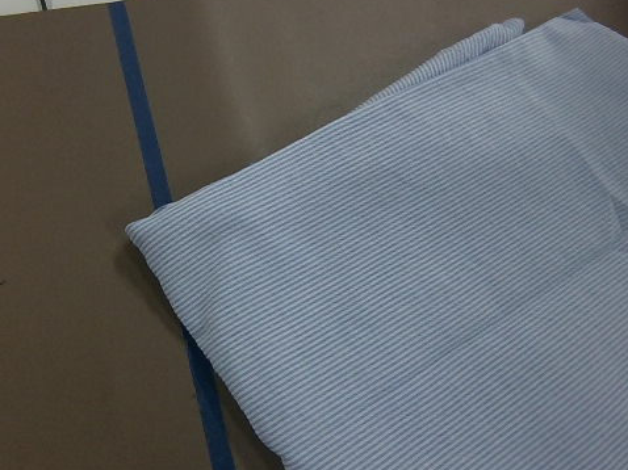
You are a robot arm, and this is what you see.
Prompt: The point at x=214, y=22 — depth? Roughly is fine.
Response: 37 centimeters

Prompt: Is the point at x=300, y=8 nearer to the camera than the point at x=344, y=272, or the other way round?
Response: the point at x=344, y=272

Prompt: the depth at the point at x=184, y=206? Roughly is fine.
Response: 30 centimeters

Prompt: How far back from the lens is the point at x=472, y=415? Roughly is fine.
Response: 30 centimeters

